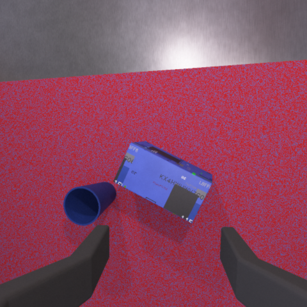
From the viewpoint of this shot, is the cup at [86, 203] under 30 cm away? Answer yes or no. no
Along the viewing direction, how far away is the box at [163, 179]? about 42.3 cm
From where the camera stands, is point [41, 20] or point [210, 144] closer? point [210, 144]
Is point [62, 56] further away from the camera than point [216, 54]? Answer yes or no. yes
